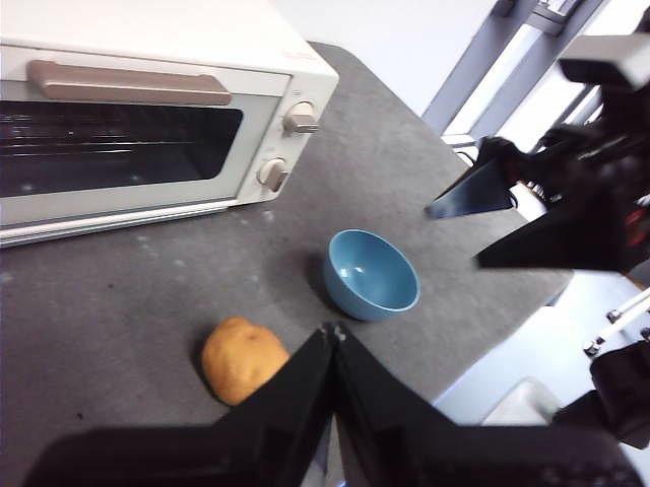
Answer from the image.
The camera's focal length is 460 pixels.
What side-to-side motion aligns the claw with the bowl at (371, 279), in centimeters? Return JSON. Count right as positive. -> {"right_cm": 4.7}
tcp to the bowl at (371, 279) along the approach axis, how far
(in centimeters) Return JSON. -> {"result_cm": 41.3}
